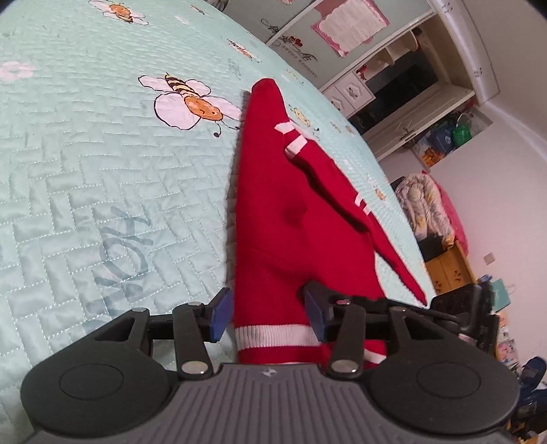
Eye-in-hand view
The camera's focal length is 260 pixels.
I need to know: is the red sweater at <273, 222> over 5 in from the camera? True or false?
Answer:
true
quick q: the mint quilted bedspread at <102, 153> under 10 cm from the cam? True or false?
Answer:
false
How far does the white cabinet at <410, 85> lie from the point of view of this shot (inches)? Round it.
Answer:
about 122 in
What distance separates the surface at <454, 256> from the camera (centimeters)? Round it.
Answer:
about 138 cm
